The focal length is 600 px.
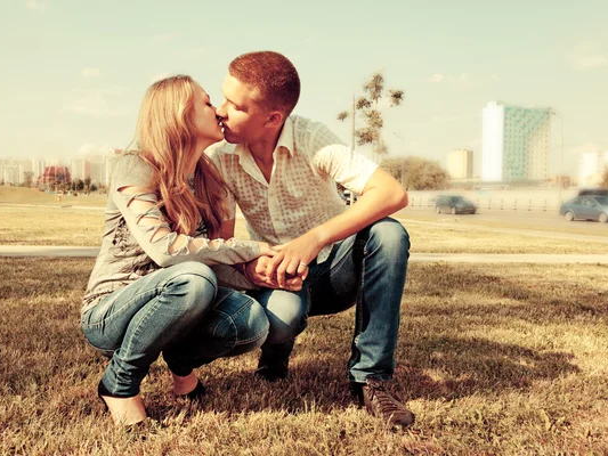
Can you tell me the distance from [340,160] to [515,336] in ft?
7.04

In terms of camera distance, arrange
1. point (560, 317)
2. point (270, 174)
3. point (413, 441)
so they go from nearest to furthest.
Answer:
point (413, 441)
point (270, 174)
point (560, 317)

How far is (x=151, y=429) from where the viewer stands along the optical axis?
91.3 inches

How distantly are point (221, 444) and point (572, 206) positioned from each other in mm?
29029

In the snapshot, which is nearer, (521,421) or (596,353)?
(521,421)

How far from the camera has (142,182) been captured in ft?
7.74

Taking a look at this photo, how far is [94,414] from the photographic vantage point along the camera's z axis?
2437mm

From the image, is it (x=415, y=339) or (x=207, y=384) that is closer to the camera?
(x=207, y=384)

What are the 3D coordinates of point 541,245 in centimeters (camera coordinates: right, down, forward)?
(499, 37, 1260)

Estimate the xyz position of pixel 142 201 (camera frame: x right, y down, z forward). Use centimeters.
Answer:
(-64, -11, 235)

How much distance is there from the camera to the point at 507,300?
18.9 feet

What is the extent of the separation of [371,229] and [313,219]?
1.31 feet

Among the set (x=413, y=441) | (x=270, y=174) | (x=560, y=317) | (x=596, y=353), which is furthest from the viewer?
(x=560, y=317)

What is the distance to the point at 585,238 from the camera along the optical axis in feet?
50.9

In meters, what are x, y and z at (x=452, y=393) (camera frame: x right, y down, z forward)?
(0.71, 0.80, 2.87)

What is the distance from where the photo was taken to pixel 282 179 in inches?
113

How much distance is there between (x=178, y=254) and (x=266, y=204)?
2.37ft

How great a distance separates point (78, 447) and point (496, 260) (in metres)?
8.32

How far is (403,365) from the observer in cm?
333

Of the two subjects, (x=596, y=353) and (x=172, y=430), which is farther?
(x=596, y=353)

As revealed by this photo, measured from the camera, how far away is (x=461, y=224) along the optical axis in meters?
22.6

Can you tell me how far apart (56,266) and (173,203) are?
225 inches

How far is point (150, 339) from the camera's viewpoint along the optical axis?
2.26 m
